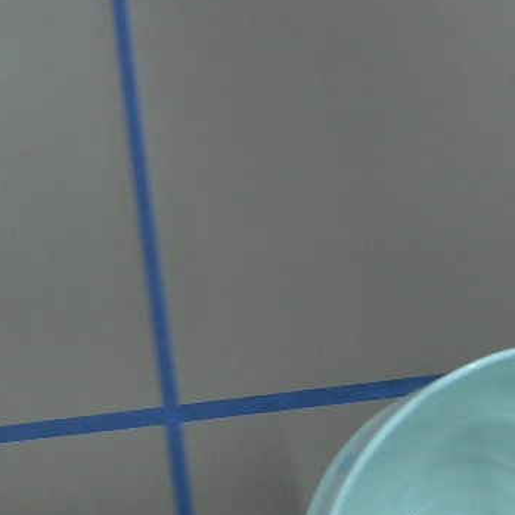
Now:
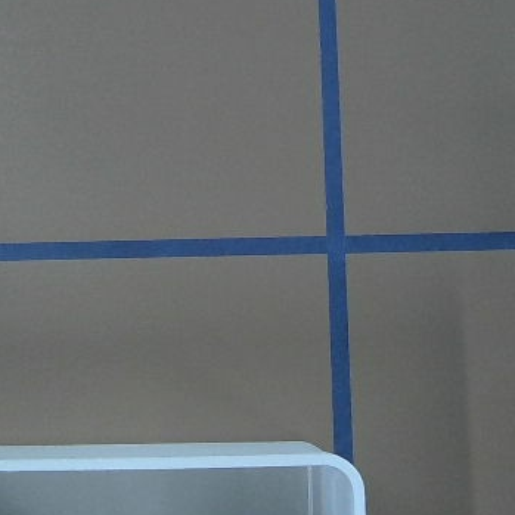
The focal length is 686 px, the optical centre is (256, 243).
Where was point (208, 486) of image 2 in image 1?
out of view
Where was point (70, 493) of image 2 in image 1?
out of view
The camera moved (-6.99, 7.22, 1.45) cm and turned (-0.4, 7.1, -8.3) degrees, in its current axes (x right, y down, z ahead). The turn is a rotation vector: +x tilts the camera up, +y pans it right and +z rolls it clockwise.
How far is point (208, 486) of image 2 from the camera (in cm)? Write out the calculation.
Same point in image 1: out of view, so can't triangulate
Depth ≈ 35.9 cm
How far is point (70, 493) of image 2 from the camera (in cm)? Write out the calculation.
Same point in image 1: out of view, so can't triangulate
Depth ≈ 36.0 cm
